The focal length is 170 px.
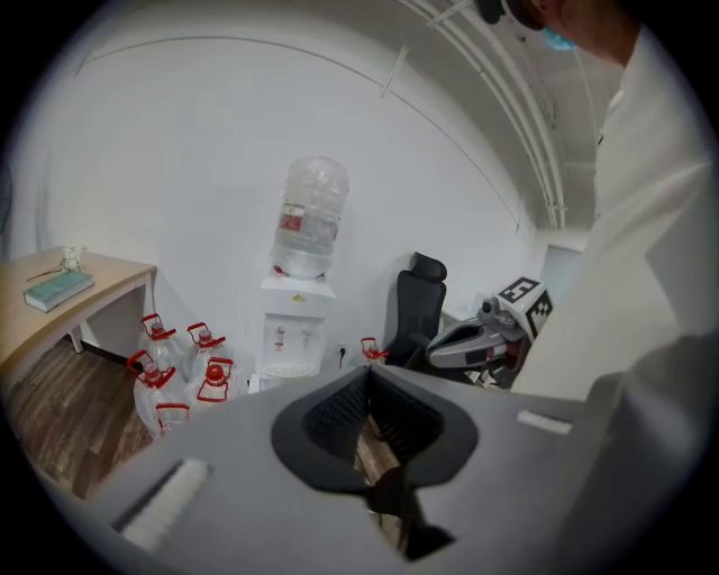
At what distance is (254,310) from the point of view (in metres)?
0.808

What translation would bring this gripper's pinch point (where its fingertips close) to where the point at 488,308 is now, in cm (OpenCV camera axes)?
(18.6, -1.9, 11.7)

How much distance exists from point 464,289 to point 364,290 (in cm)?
109.4

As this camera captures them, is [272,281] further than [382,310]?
No

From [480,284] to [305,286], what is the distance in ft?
6.014

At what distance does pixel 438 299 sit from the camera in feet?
4.130

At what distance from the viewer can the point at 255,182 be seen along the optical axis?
65.8 cm

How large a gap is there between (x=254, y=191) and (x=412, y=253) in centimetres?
103.0

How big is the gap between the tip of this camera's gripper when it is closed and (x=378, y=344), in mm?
1199

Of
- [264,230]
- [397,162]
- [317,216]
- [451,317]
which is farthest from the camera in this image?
[451,317]

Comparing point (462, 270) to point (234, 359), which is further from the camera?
point (462, 270)

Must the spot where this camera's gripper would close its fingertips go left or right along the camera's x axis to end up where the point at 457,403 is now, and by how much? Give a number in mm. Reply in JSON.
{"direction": "right", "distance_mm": 29}

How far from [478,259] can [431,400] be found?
191.7 centimetres

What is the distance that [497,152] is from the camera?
4.699 ft

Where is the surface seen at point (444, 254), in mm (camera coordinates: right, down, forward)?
(670, -263, 1307)

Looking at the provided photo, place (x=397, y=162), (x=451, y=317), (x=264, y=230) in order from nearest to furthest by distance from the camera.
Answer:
(x=264, y=230) < (x=397, y=162) < (x=451, y=317)

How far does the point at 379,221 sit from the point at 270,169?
26.26 inches

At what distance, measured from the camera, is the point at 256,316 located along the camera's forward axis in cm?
82.0

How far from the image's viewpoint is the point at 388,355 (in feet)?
3.429

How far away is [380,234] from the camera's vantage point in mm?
1025

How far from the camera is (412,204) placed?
3.523 feet

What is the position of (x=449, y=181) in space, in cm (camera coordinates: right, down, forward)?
(71.4, -86.4, 117.6)

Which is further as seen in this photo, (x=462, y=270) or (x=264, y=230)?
(x=462, y=270)

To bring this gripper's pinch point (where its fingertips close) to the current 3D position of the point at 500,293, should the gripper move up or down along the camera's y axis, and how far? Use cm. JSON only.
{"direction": "up", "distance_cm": 4.2}

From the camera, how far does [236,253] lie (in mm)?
705

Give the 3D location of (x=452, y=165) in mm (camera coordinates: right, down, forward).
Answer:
(749, -1016, 1152)

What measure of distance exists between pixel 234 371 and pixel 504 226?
2848 mm
